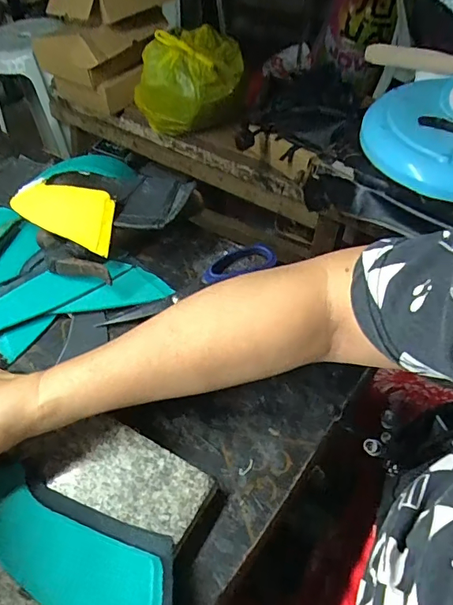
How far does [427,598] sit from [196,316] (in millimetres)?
226

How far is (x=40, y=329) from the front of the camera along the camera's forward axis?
1.420 feet

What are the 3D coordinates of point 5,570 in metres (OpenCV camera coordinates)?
(-0.146, 0.178, 0.278)

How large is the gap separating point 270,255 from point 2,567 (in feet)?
1.145

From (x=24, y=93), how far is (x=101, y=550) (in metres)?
1.917

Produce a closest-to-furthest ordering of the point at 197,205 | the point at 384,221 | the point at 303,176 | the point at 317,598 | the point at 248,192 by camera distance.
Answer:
the point at 317,598 → the point at 197,205 → the point at 384,221 → the point at 303,176 → the point at 248,192

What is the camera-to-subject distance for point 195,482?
31.7 centimetres

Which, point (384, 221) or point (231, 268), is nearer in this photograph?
point (231, 268)

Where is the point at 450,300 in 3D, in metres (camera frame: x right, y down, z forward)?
(0.113, 0.000, 0.237)

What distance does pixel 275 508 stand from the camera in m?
0.322

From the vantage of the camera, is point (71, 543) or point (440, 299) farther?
point (71, 543)

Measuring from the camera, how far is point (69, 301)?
17.57 inches

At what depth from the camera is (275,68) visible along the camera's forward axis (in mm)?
1983

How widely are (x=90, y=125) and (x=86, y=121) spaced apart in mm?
21

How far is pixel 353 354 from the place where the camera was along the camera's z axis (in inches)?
12.66

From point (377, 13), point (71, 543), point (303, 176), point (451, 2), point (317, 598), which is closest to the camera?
point (71, 543)

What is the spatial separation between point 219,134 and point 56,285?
2.461ft

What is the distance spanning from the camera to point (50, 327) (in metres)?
0.434

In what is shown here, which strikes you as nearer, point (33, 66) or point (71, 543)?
point (71, 543)

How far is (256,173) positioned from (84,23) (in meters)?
0.560

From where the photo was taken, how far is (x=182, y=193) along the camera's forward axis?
1.525 feet

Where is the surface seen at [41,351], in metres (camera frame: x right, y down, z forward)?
(-0.178, 0.047, 0.419)

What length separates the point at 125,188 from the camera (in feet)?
1.691
